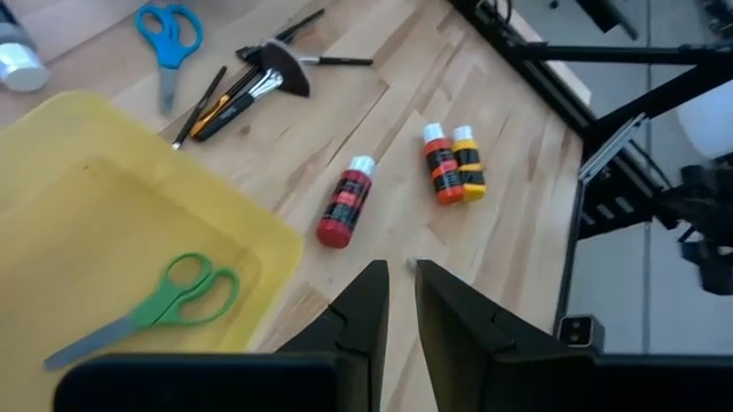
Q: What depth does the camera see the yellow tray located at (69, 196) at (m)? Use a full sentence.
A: From the viewpoint of this photo, the yellow tray located at (69, 196) is 0.268m away.
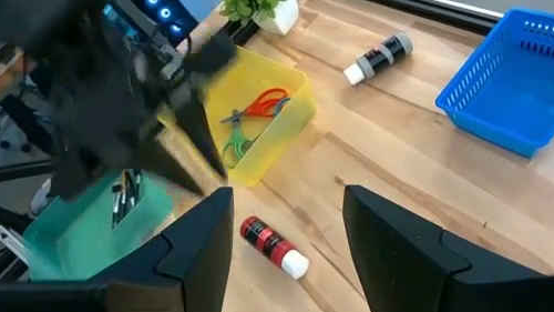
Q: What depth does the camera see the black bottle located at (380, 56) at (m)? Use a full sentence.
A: From the viewpoint of this photo, the black bottle located at (380, 56) is 0.514m away.
